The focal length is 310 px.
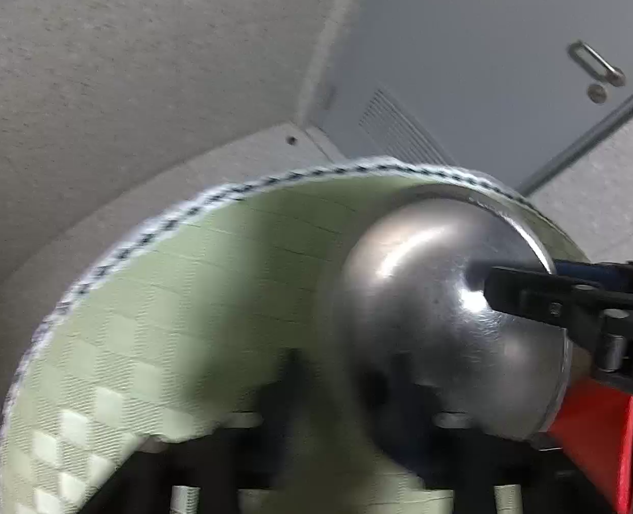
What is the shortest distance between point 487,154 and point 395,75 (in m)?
0.370

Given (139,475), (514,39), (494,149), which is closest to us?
(139,475)

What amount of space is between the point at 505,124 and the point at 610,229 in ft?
1.197

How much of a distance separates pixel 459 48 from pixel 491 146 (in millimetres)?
276

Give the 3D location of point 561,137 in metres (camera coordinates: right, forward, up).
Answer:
(0.543, 0.516, 0.287)

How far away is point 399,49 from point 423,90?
0.482 feet

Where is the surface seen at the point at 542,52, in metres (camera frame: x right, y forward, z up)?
(0.473, 0.447, 0.464)

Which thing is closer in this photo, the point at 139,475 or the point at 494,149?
the point at 139,475

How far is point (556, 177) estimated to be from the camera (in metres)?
0.574

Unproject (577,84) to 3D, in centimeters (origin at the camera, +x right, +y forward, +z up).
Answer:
(53.6, 41.9, 38.4)

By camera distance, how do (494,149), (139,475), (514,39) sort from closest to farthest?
1. (139,475)
2. (514,39)
3. (494,149)

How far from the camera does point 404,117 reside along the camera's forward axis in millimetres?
888

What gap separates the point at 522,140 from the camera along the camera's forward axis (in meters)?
0.610

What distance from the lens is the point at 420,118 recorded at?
84.3cm

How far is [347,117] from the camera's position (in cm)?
108.5

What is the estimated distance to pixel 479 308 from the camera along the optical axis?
13.8cm

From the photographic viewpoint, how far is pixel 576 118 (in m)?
0.463

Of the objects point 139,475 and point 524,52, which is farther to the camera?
point 524,52

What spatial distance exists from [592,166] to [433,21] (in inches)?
21.27

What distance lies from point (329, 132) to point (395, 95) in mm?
388

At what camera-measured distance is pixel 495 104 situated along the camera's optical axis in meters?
0.623

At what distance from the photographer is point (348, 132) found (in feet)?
3.702
